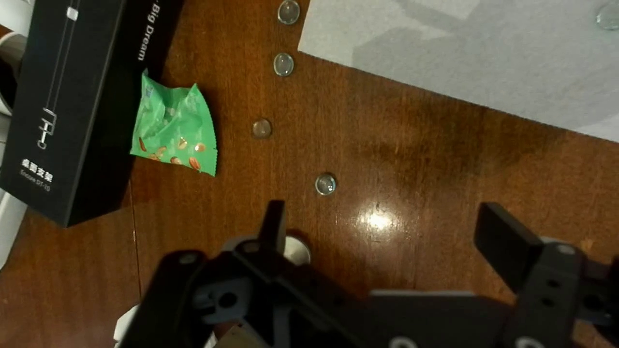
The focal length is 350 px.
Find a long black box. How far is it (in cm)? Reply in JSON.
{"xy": [68, 121], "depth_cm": 30.6}
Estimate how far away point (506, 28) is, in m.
0.260
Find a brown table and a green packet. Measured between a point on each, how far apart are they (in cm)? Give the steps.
Brown table: pixel (208, 212), depth ≈ 36.1 cm
Green packet: pixel (176, 125), depth ≈ 32.5 cm
Difference in the image plane ≈ 8.6 cm
Depth difference = 36.1 − 32.5 = 3.6 cm
Distance = √(difference in the image plane² + depth difference²) = √(8.6² + 3.6²) = 9.3 cm
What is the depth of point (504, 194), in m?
0.279
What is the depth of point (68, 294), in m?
0.443
